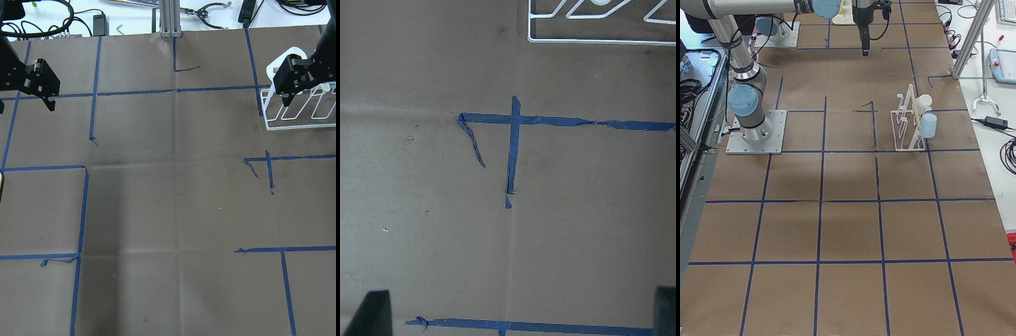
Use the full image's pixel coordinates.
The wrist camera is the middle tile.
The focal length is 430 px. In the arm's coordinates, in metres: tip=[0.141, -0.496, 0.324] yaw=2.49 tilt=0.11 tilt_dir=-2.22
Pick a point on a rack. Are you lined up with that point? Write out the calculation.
Rack: at (635, 13)
Where the gripper would land: (500, 192)
Gap right in the image ≈ 0.153 m
Gap up in the image ≈ 0.197 m
Image right, in the arm's axes = (cos(yaw), sin(yaw)) = (cos(2.49), sin(2.49)) = (-0.795, 0.606)
Image up, in the arm's axes = (-sin(yaw), cos(yaw)) = (-0.606, -0.795)
Move = gap right × image right + gap up × image up = 0.153 × (-0.795, 0.606) + 0.197 × (-0.606, -0.795) = (-0.241, -0.064) m
Target = tip + move = (0.141, -0.496) + (-0.241, -0.064) = (-0.100, -0.560) m
Length of the move = √((-0.241)² + (-0.064)²) = 0.249 m
Lined up (within 0.02 m)? 0.249 ≥ 0.02, so no
